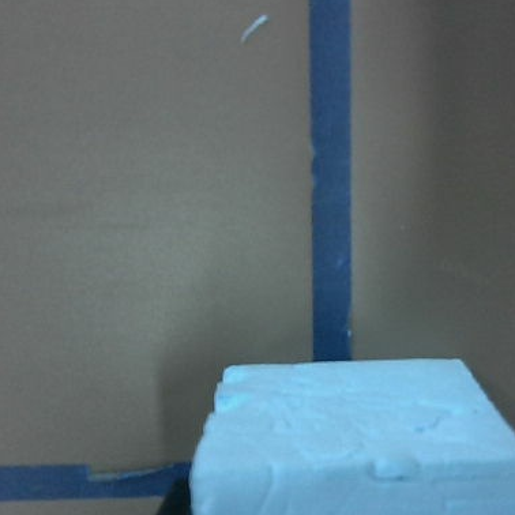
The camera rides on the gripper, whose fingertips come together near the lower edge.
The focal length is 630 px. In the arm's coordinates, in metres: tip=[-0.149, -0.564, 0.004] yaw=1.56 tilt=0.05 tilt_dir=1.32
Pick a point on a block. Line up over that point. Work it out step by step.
Block: at (359, 477)
Spot straight below the gripper: (372, 475)
Error right in the image ≈ -0.009 m
Error up in the image ≈ 0.028 m
Image right, in the arm's axes = (cos(yaw), sin(yaw)) = (cos(1.56), sin(1.56)) = (0.011, 1.000)
Image up, in the arm's axes = (-sin(yaw), cos(yaw)) = (-1.000, 0.011)
Move = error right * image right + error up * image up = -0.009 * (0.011, 1.000) + 0.028 * (-1.000, 0.011) = (-0.028, -0.009) m
Target = tip + move = (-0.149, -0.564) + (-0.028, -0.009) = (-0.177, -0.573) m
Length of the move = sqrt((-0.028)^2 + (-0.009)^2) = 0.029 m
Lined up before the move (within 0.02 m)? 0.029 >= 0.02, so no
